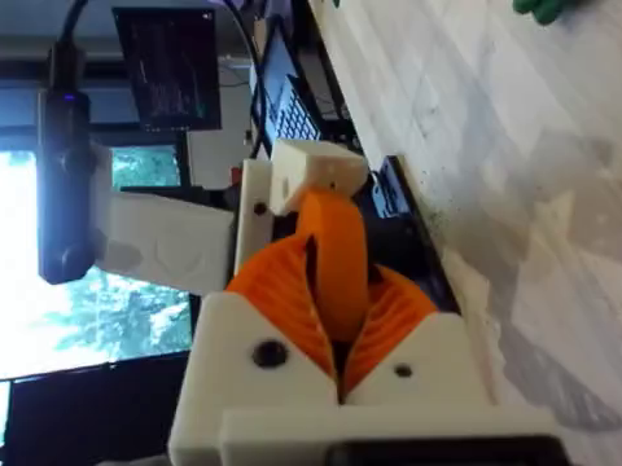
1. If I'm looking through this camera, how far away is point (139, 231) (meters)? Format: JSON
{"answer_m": 0.310}
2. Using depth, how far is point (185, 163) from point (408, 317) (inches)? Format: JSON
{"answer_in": 95.6}
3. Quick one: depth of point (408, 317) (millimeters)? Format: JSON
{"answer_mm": 164}
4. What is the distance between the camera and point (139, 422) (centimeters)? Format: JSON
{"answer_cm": 150.5}
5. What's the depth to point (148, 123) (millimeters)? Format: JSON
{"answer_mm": 2018}
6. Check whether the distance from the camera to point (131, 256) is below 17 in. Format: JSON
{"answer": true}
